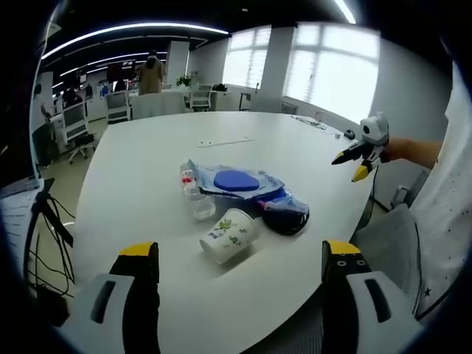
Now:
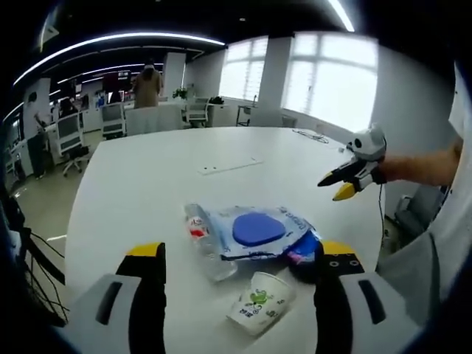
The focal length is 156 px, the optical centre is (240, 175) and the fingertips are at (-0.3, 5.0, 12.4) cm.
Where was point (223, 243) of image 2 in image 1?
[203, 184]
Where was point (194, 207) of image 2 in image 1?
[187, 164]
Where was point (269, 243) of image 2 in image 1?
[243, 191]
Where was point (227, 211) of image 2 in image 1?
[213, 168]
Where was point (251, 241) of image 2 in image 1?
[227, 186]
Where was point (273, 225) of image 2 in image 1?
[249, 179]
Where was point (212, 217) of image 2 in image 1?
[199, 169]
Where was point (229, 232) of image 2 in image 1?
[211, 179]
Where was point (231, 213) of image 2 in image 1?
[216, 169]
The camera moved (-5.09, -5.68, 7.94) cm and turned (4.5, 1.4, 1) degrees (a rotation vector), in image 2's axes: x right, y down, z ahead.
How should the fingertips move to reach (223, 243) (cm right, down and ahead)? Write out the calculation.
Match in image 1: (203, 184)
Lens distortion: too large to triangulate
Estimated depth: about 20.4 cm
Right of the camera: about -2.4 cm
Down from the camera: about 9.6 cm
Offset = (right, down, depth) - fingertips = (-2.4, 9.6, 20.4) - (-0.3, 5.0, 12.4) = (-2.1, 4.6, 8.0) cm
Between the fingers? no
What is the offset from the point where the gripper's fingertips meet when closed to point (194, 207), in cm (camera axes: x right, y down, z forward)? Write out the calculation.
Match in image 1: (187, 164)
Lens distortion: too large to triangulate
Estimated depth: about 28.9 cm
Right of the camera: about -8.9 cm
Down from the camera: about 6.3 cm
Offset = (right, down, depth) - fingertips = (-8.9, 6.3, 28.9) - (-0.3, 5.0, 12.4) = (-8.6, 1.3, 16.5) cm
Between the fingers? no
